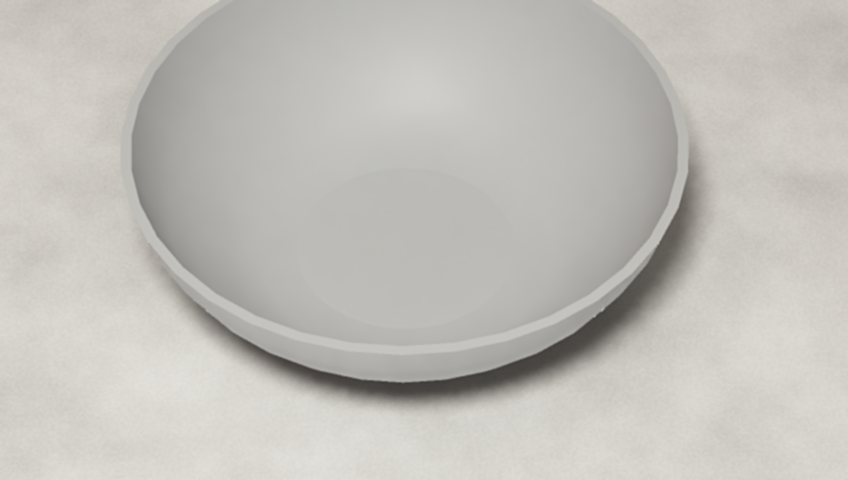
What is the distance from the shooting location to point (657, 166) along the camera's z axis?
697 mm

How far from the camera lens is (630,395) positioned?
686 mm

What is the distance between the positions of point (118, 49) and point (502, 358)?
0.21m

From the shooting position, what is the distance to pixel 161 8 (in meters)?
0.80

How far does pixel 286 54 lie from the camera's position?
2.431 feet

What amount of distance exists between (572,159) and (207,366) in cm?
12.9

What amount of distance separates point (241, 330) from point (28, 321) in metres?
0.09

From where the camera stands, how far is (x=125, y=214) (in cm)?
73.4

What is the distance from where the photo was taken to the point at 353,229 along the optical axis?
724 mm

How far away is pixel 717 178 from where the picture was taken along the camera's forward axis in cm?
74.4

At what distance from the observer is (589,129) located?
72.8 centimetres

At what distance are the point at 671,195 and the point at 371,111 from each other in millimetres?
120

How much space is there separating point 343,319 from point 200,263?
4.5 cm

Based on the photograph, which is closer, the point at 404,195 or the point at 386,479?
the point at 386,479

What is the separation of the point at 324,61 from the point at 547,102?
7.1cm

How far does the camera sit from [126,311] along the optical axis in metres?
0.71

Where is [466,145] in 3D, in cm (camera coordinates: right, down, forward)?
(1.3, -2.9, 74.5)

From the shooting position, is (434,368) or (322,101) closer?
(434,368)

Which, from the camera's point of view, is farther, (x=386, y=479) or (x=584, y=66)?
(x=584, y=66)

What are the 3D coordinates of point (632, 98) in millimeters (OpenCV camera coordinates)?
(62, -42, 715)

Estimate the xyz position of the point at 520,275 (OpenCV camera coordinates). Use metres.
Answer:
(0.029, 0.010, 0.711)
